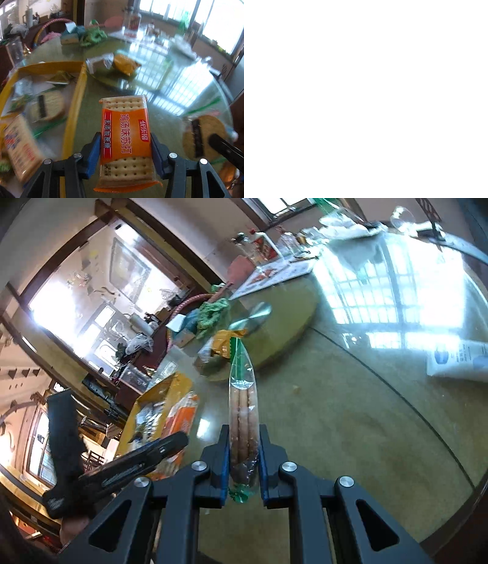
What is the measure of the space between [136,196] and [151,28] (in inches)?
34.83

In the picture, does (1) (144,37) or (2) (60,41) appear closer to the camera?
(2) (60,41)

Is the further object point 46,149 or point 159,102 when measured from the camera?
point 159,102

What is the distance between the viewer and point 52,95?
185 millimetres

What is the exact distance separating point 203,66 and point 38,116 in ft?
2.478

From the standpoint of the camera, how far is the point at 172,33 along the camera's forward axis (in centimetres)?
120.3

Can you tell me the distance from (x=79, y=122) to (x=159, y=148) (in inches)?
7.06

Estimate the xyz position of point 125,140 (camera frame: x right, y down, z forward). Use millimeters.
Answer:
(4, 41, 102)

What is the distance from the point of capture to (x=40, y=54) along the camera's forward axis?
0.334 m

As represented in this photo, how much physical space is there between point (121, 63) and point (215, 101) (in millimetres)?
401

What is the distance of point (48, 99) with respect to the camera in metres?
0.174

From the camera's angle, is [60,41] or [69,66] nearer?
[69,66]

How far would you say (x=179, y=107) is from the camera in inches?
10.97

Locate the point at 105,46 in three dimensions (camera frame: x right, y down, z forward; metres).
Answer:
(-0.067, -0.210, 0.395)

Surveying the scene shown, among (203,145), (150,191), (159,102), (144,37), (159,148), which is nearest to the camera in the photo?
(159,148)

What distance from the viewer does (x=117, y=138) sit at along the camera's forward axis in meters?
0.105

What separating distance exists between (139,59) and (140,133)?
317mm

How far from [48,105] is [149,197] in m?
0.255

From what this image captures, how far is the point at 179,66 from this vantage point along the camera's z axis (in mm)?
404

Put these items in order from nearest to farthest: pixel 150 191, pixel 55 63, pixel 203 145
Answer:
pixel 203 145, pixel 150 191, pixel 55 63

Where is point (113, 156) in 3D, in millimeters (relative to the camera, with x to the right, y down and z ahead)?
(-8, 55, 92)

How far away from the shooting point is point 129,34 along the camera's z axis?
1.819ft

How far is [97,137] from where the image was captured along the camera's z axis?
0.334ft
